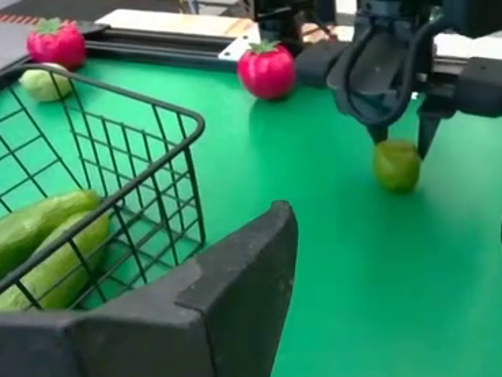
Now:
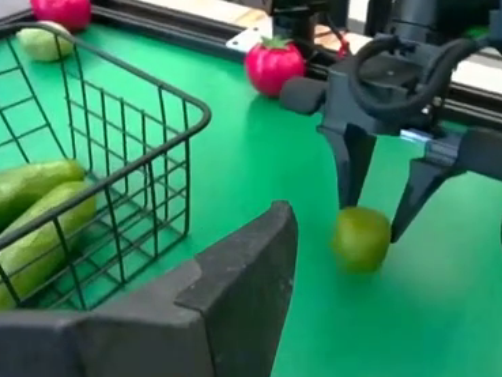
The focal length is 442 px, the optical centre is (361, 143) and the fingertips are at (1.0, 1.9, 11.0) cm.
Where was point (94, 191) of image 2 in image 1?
[103, 210]
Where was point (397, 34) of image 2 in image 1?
[374, 13]
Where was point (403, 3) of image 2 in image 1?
out of view
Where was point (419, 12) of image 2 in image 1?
out of view
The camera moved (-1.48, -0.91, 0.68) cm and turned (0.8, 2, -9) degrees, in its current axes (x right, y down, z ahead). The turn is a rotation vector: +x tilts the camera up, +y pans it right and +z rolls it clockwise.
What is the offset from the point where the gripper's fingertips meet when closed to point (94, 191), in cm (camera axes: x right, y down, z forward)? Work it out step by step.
In image 1: (103, 210)
Lens distortion: small
Corrected for the turn = (103, 210) rotated by (-0.8, -2, 9) degrees = (73, 174)
Parallax in x = 73 - 94 = -21 px
Pixels from centre = 73 - 361 = -288 px
Depth = (focal length · move right - pixels from centre · move ahead) / parallax = (442 · (-1.48) - (-288) · 0.68) / (-21) = (-654.16 - (-195.84)) / (-21) = -458.32 / (-21) = 21.8 cm
Right of the camera = (x - centre x) · depth / focal length = (94 - 361) · 21.8 / 442 = -13.2 cm
Down from the camera = (y - centre y) · depth / focal length = (191 - 143) · 21.8 / 442 = 2.4 cm
Offset = (right, down, depth) - fingertips = (-13.2, 2.4, 21.8) - (1.0, 1.9, 11.0) = (-14.2, 0.5, 10.8) cm
Would closing now pinch that exact spot? no
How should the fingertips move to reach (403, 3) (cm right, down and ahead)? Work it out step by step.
In image 1: out of view, so can't triangulate
Depth ≈ 29.9 cm
Right of the camera = (x - centre x) · depth / focal length = (403 - 361) · 29.9 / 442 = 2.8 cm
Down from the camera = (y - centre y) · depth / focal length = (3 - 143) · 29.9 / 442 = -9.5 cm
Offset = (right, down, depth) - fingertips = (2.8, -9.5, 29.9) - (1.0, 1.9, 11.0) = (1.8, -11.4, 18.9) cm
Would closing now pinch that exact spot? no
